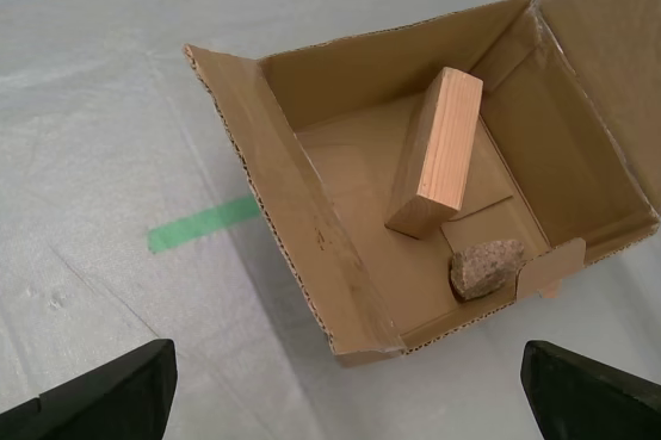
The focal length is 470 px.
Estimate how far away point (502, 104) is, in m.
0.422
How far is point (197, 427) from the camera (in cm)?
32.9
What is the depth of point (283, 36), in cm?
43.3
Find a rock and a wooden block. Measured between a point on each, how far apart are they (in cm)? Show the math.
Rock: pixel (481, 267), depth ≈ 38.4 cm
Wooden block: pixel (433, 165), depth ≈ 35.0 cm
Difference across the image ≈ 9.0 cm
Depth difference = 38.4 − 35.0 = 3.4 cm
Straight-line distance = √(difference across the image² + depth difference²) = √(9.0² + 3.4²) = 9.6 cm
